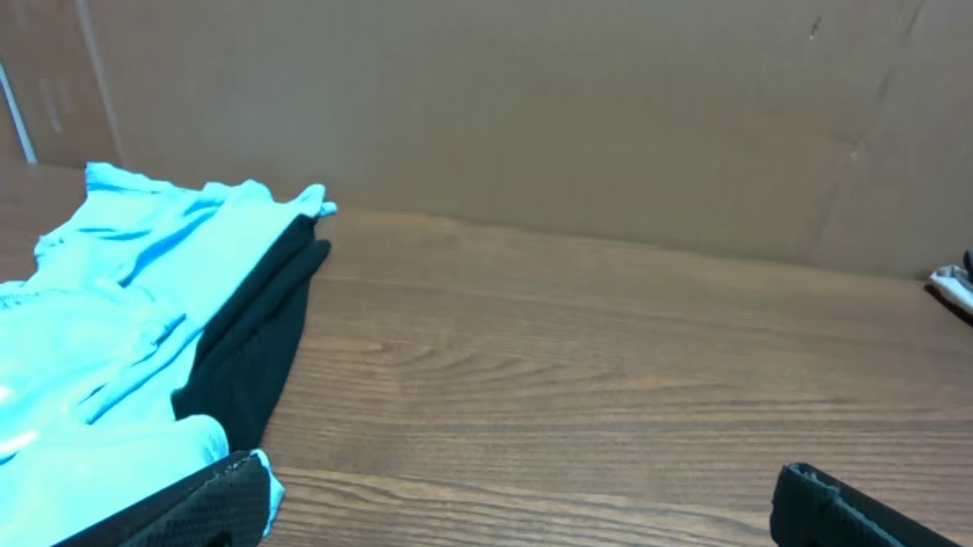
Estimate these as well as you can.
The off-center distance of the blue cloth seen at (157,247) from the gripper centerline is 11.4 inches to the left.
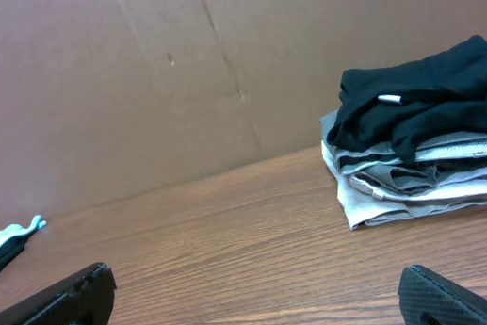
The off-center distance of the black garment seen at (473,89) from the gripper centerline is 8.5 inches to the right.
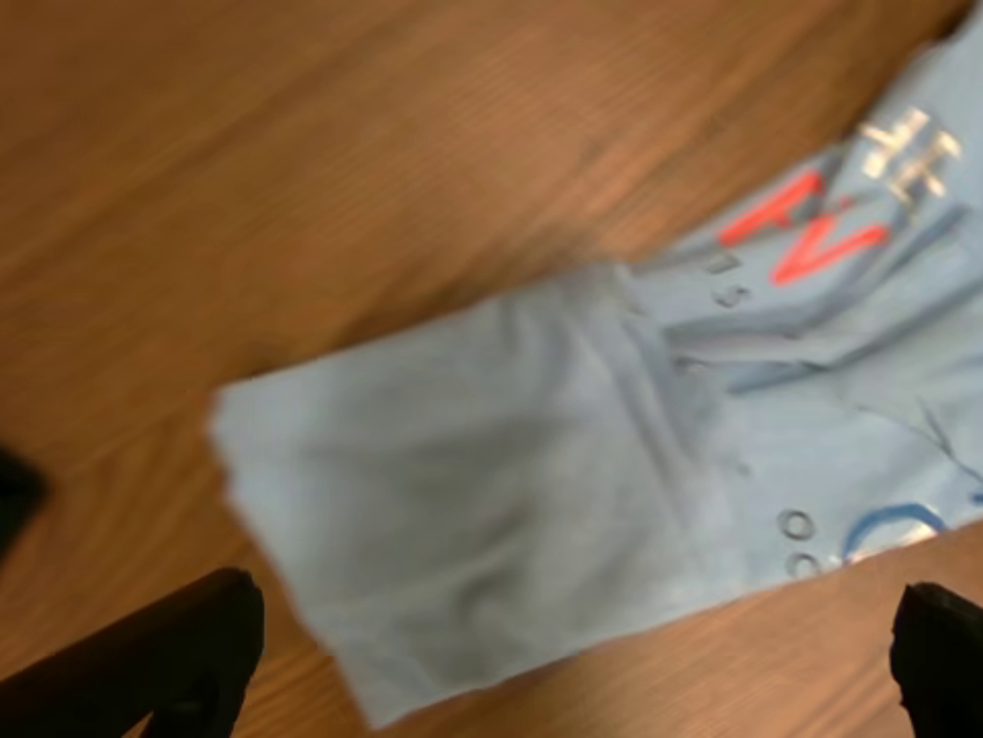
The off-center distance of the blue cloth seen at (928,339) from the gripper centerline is 6.2 inches to the right.
